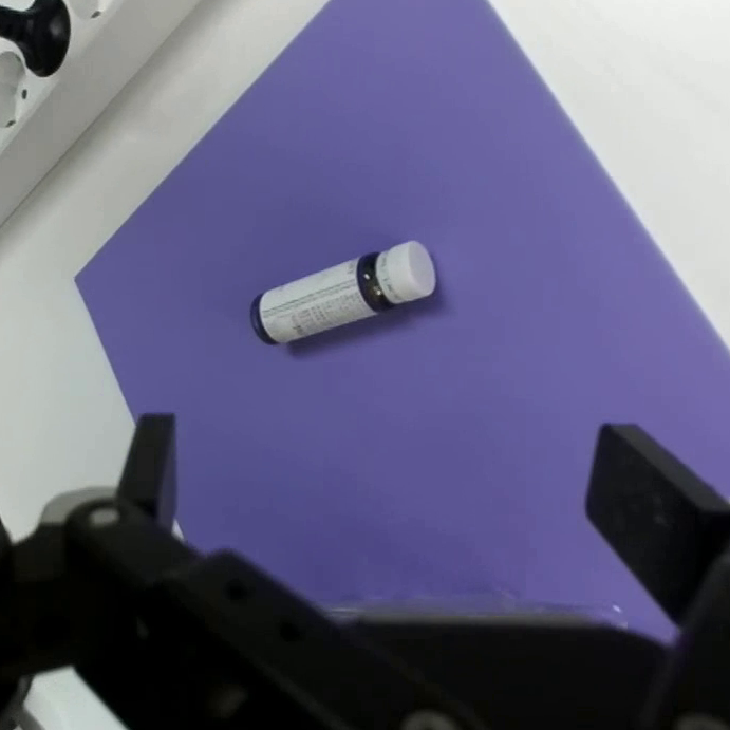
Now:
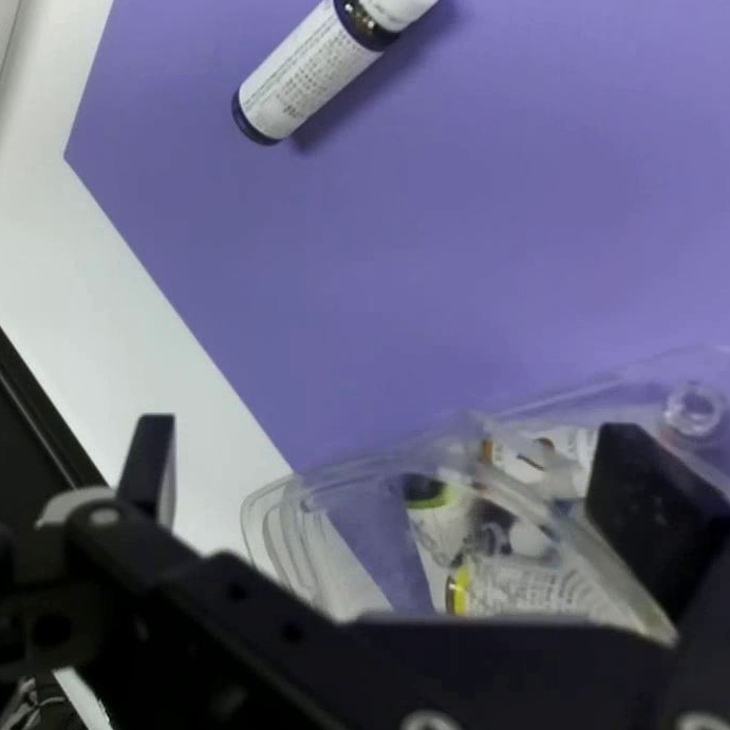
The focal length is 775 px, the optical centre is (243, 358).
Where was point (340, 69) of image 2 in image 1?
[347, 314]
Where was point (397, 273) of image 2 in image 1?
[347, 471]
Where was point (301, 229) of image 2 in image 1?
[275, 411]
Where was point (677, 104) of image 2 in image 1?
[579, 424]
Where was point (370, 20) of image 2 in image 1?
[379, 290]
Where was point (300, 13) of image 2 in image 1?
[321, 254]
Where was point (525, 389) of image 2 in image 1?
[426, 592]
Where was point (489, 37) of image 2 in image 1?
[460, 330]
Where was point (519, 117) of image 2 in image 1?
[468, 392]
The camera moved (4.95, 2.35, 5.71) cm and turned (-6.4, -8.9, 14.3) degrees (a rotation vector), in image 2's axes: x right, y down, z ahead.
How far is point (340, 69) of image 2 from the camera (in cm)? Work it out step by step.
Same point in image 1: (347, 314)
Lens distortion: small
Corrected for the turn = (347, 314) rotated by (6.4, 8.9, -14.3) degrees = (448, 183)
Disparity in y = 183 − 69 = 114 px
Pixels from centre = 183 − 358 = -175 px
Depth = (focal length × move down − pixels from centre × move ahead) ÷ disparity = (775 × 2.35 − (-175) × 5.71) ÷ 114 = (1821.25 − (-999.25)) ÷ 114 = 2820.5 ÷ 114 = 24.7 cm
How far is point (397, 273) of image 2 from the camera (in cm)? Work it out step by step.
Same point in image 1: (347, 471)
Lens distortion: small
Corrected for the turn = (347, 471) rotated by (6.4, 8.9, -14.3) degrees = (486, 342)
Disparity in x = 486 − 397 = 89 px
Pixels from centre = 486 − 243 = 243 px
Depth = (focal length × move right − pixels from centre × move ahead) ÷ disparity = (775 × 4.95 − 243 × 5.71) ÷ 89 = (3836.25 − 1387.53) ÷ 89 = 2448.72 ÷ 89 = 27.5 cm
